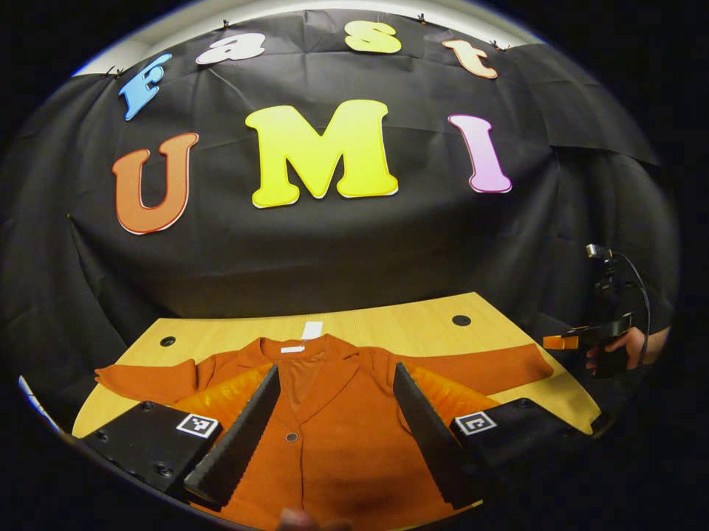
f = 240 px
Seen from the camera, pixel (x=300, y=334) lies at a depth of 56 centimeters.
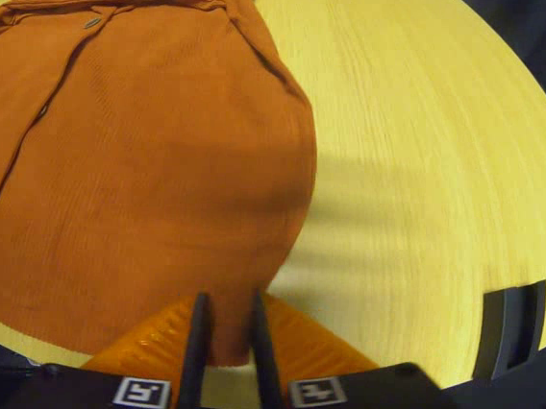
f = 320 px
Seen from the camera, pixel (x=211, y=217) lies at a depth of 16 centimeters.
